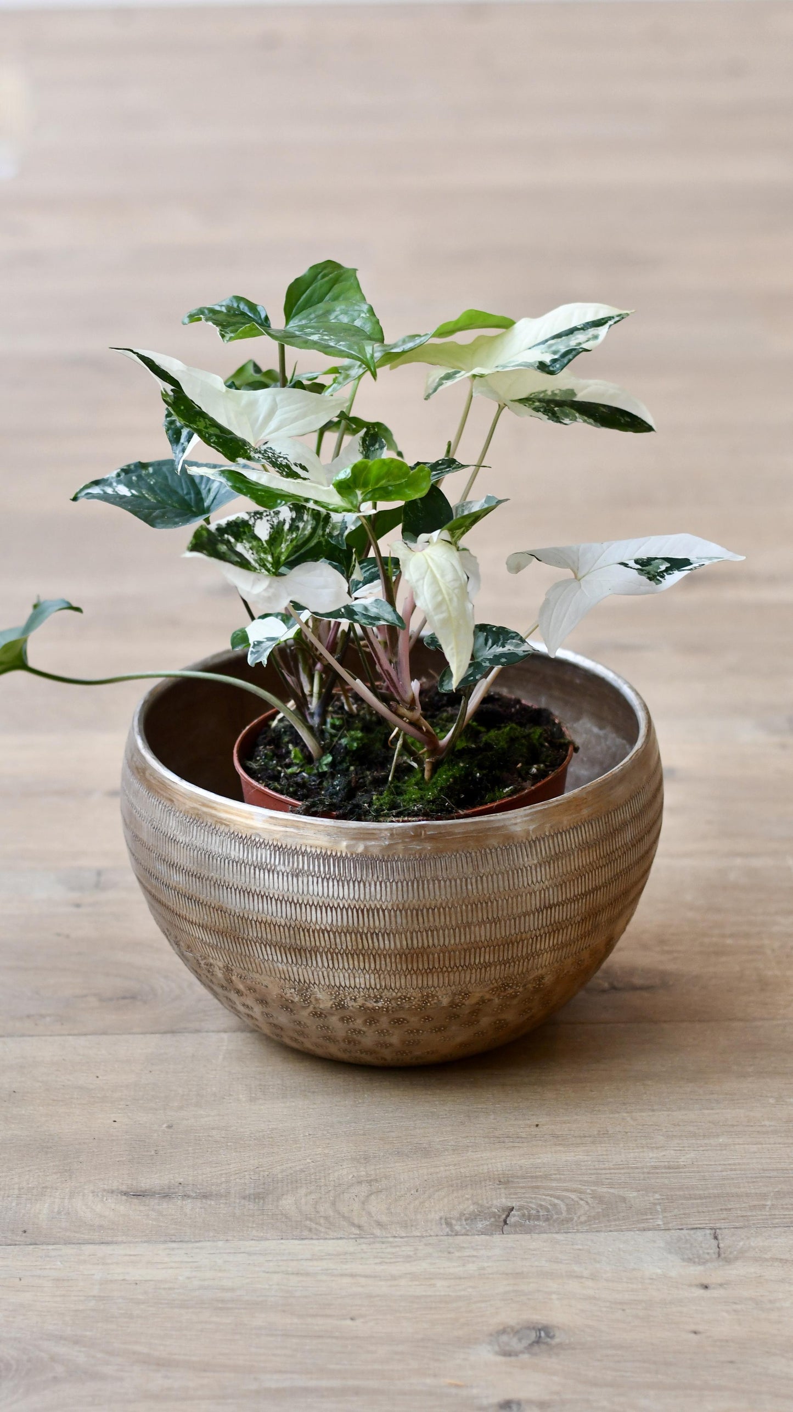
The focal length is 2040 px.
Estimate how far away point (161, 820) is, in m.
0.76
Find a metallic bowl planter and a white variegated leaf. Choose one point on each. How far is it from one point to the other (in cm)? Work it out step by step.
Metallic bowl planter: at (393, 885), depth ≈ 71.4 cm
White variegated leaf: at (524, 343), depth ≈ 73.1 cm
Offset across the image ≈ 19.8 cm
Depth offset = 73.1 - 71.4 = 1.7 cm
Total distance = √(offset across the image² + depth offset²) = √(19.8² + 1.7²) = 19.9 cm
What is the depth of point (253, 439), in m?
0.72
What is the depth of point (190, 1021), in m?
0.84
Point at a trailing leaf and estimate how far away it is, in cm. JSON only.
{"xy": [611, 573], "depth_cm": 73.7}
